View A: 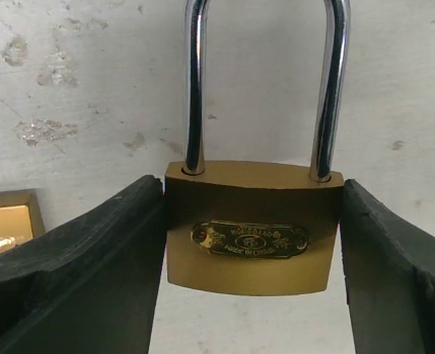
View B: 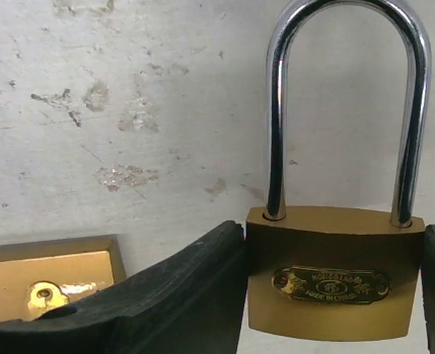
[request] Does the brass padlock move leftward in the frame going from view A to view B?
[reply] no
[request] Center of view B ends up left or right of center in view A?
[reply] left
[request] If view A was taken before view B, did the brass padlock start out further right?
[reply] no
